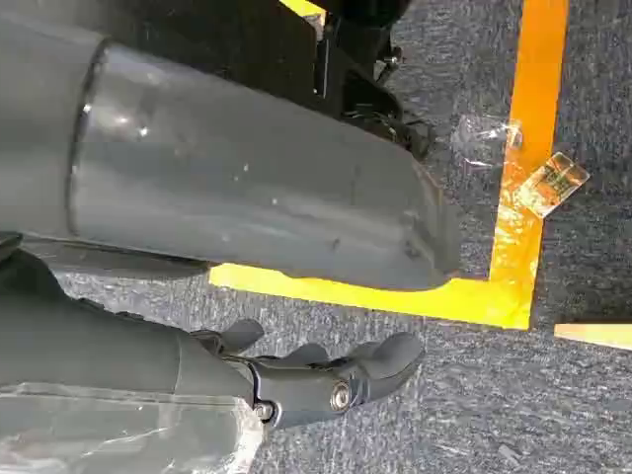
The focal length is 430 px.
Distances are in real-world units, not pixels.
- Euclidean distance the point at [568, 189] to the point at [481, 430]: 35.2 centimeters.
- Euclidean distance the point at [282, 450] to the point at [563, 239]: 52.2 centimeters.
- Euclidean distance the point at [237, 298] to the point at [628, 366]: 58.0 centimeters.
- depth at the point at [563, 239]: 58.5 centimeters.
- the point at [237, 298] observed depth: 76.0 centimeters.
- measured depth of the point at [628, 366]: 53.6 centimeters.
